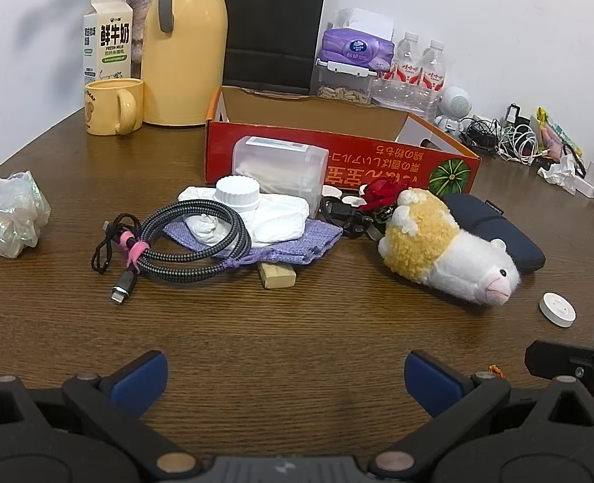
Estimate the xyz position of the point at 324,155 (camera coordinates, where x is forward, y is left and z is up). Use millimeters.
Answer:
(331, -25, 78)

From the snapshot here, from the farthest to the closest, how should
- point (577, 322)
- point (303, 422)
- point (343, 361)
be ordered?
point (577, 322), point (343, 361), point (303, 422)

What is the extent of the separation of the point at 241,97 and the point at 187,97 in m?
0.085

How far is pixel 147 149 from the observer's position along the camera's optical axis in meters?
0.465

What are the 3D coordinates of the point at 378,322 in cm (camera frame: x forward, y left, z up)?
(25.1, -5.7, -5.6)

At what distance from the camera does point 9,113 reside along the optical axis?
27.59 inches

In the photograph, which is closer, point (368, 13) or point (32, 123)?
point (368, 13)

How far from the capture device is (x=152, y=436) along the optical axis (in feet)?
0.210

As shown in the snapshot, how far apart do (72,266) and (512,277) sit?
0.340 metres

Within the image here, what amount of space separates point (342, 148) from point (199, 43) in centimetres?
30.7

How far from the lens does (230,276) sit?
0.268m

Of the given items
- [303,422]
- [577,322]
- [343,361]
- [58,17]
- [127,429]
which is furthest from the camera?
[58,17]

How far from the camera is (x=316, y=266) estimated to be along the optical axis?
29.5 cm

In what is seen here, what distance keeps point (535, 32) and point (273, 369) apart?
105.8 cm

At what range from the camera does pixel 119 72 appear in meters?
0.579

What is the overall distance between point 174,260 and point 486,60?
0.915 metres

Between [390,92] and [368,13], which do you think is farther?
[390,92]

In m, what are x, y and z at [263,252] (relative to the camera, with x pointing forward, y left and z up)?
(0.260, 0.023, -0.008)

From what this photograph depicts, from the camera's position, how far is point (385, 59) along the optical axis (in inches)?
24.87

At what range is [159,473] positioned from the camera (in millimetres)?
53

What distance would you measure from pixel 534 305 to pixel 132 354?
33.6 centimetres

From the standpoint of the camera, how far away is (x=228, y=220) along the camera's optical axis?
28.9 centimetres

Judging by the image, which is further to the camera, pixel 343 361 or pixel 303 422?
pixel 343 361
